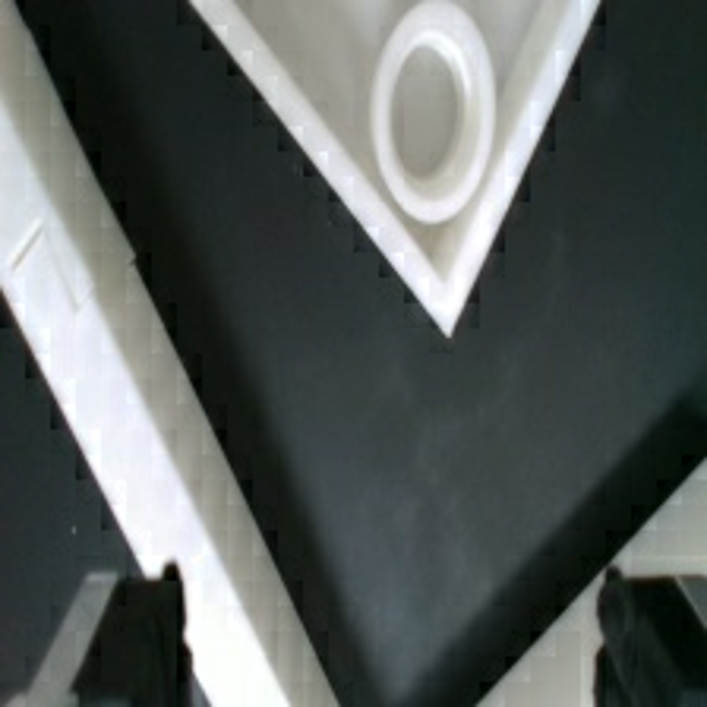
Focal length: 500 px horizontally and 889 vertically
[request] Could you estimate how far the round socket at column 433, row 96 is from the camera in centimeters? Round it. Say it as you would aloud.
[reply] sixteen centimetres
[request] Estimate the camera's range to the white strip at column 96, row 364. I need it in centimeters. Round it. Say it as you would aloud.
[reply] fourteen centimetres
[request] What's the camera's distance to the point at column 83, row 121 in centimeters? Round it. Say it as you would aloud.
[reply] sixteen centimetres
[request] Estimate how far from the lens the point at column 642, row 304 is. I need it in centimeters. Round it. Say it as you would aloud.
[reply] seventeen centimetres
